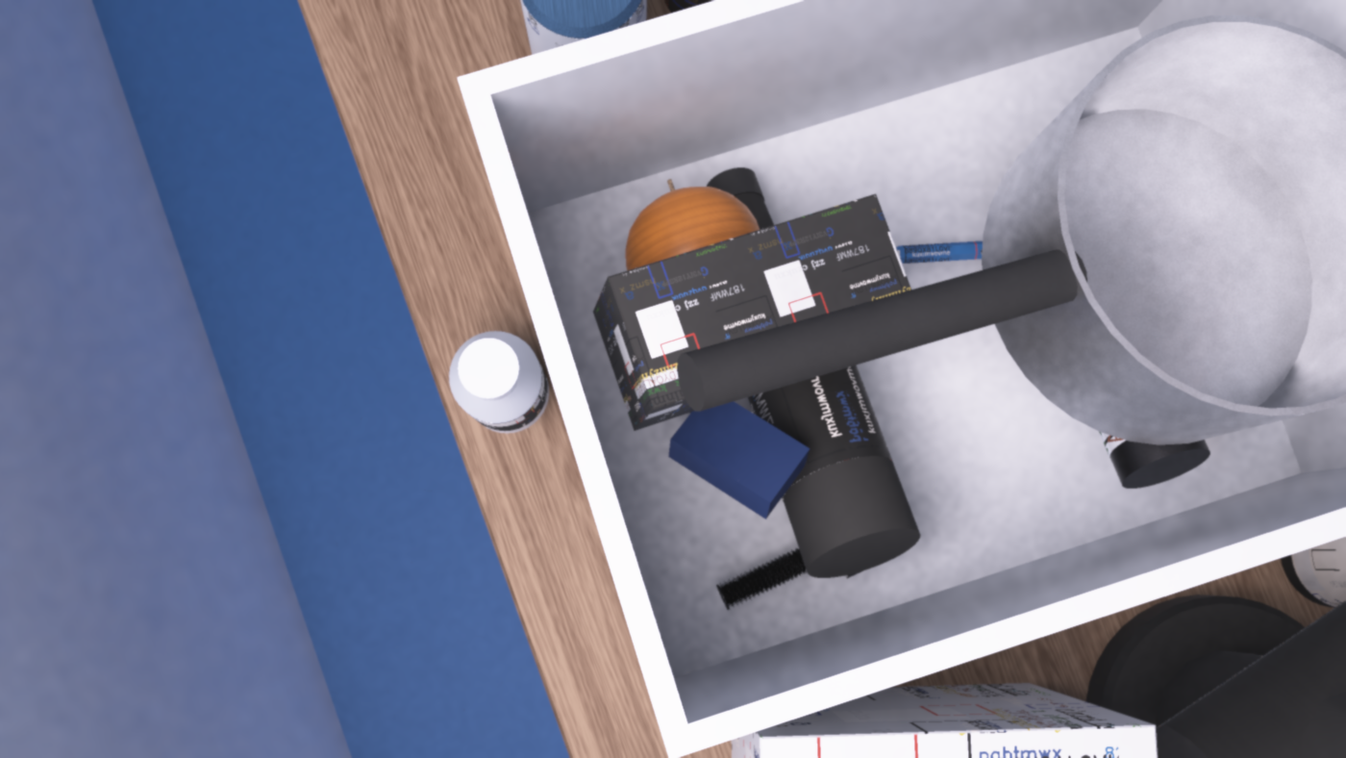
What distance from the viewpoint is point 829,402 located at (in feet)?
2.394

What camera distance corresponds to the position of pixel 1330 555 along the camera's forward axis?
0.762 meters

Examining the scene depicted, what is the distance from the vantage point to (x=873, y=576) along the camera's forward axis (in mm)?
812

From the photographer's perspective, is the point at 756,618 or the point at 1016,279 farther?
the point at 756,618

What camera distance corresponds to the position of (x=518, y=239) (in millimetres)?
610

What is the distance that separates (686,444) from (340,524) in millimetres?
1053

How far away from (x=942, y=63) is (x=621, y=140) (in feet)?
0.622

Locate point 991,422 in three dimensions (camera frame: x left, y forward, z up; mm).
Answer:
(-182, 824, -25)

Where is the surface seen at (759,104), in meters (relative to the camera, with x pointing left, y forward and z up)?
(-0.046, 0.763, 0.145)

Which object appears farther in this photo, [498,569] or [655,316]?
[498,569]

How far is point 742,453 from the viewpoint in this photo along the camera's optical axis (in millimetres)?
701

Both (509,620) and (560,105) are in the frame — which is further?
(509,620)

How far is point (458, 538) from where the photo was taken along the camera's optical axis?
5.481 ft

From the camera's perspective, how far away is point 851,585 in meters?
0.811

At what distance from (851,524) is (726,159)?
0.248 metres

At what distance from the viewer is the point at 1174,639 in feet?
2.560

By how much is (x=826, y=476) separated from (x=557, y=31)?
0.857 ft

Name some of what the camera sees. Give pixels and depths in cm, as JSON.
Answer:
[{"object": "block", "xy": [739, 455], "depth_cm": 70.1}, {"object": "bottle", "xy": [499, 382], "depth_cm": 71.6}]
